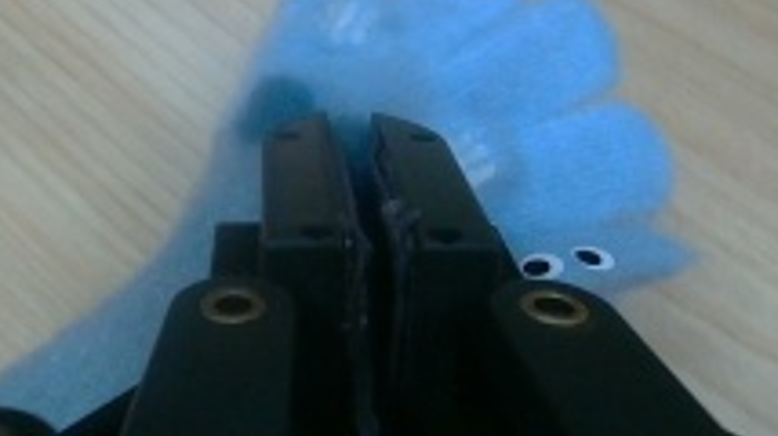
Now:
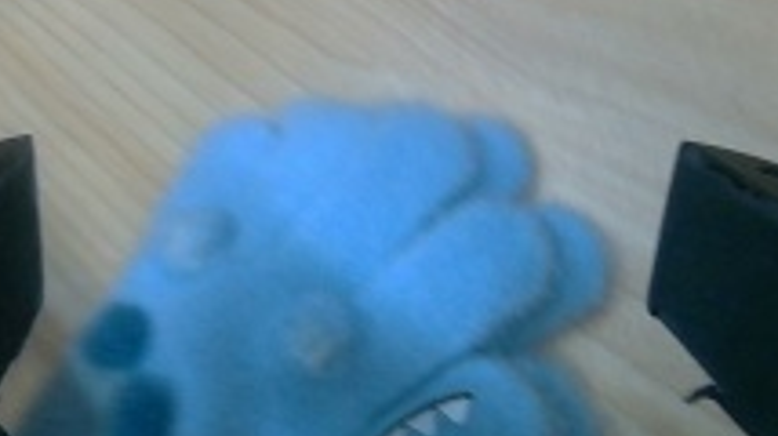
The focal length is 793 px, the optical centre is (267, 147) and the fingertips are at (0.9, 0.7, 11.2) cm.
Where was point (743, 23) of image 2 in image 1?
[659, 49]
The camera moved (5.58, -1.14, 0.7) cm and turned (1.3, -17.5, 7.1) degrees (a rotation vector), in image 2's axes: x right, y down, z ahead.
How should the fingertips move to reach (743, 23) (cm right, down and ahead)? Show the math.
Match in image 1: (659, 49)
Lens distortion: small
Without the rotation = (659, 49) rotated by (-1.3, 17.5, -7.1) degrees = (1005, -30)
Parallax in x = 1005 - 743 = 262 px
Pixels from centre = 1005 - 267 = 738 px
Depth = (focal length × move right - pixels from centre × move ahead) / parallax = (793 × 5.58 - 738 × 0.7) / 262 = (4424.94 - 516.6) / 262 = 3908.34 / 262 = 14.9 cm
Right of the camera = (x - centre x) × depth / focal length = (743 - 267) × 14.9 / 793 = 8.9 cm
Down from the camera = (y - centre y) × depth / focal length = (23 - 147) × 14.9 / 793 = -2.3 cm
From the fingertips = (right, down, depth) - fingertips = (8.9, -2.3, 14.9) - (0.9, 0.7, 11.2) = (8.0, -3.0, 3.7) cm
If I closed now, would that point be between the fingertips? no
